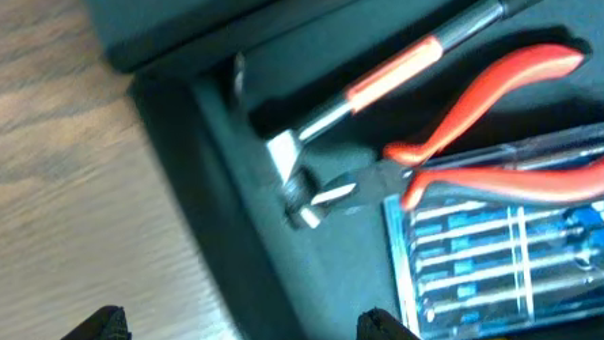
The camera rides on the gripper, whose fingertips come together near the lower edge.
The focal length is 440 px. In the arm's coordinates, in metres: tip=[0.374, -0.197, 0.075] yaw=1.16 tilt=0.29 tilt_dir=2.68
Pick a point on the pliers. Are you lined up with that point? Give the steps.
Pliers: at (542, 61)
Where the gripper would land: (240, 245)
Error right in the image ≈ 0.103 m
Error up in the image ≈ 0.064 m
Image right, in the arm's axes = (cos(yaw), sin(yaw)) = (cos(1.16), sin(1.16)) = (0.399, 0.917)
Image up, in the arm's axes = (-sin(yaw), cos(yaw)) = (-0.917, 0.399)
Move = error right · image right + error up · image up = 0.103 · (0.399, 0.917) + 0.064 · (-0.917, 0.399) = (-0.018, 0.120) m
Goal = tip + move = (0.374, -0.197) + (-0.018, 0.120) = (0.356, -0.077) m
Distance to move = √((-0.018)² + 0.120²) = 0.121 m
Lined up (within 0.02 m)? 0.121 ≥ 0.02, so no
